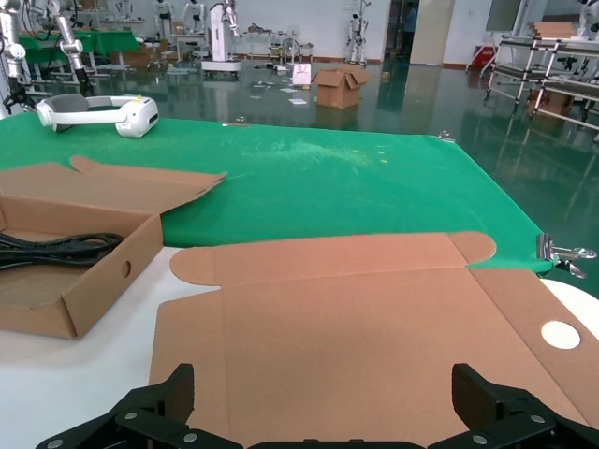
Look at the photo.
**Question:** Compute the depth difference, the spot at 372,41 minus the spot at 399,181. In centimetres, please.
**Answer:** 514

**Question:** Let me know the depth of the spot at 57,220. In centimetres, please.
**Answer:** 50

**Question:** What's the camera's distance to the spot at 372,117, in centimetres?
**Answer:** 367

**Question:** What distance is the spot at 303,120 from the camera at, in centimetres?
**Answer:** 352

**Question:** If I'm looking through this camera, how far away is the spot at 262,209, in centimetres?
**Answer:** 58

**Question:** i need the depth for the spot at 150,134
In centimetres, please.
**Answer:** 87

